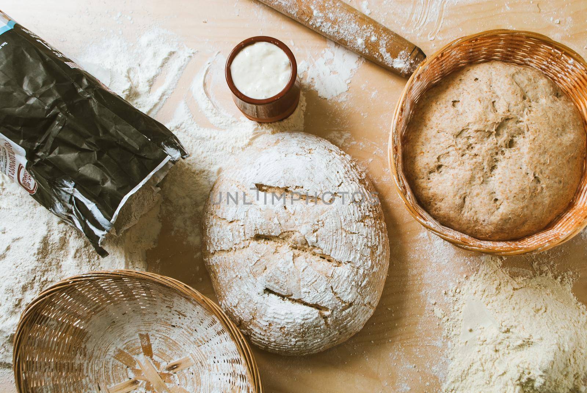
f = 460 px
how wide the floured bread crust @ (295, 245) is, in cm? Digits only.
19.3

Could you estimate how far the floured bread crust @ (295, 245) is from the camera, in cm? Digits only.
48.0

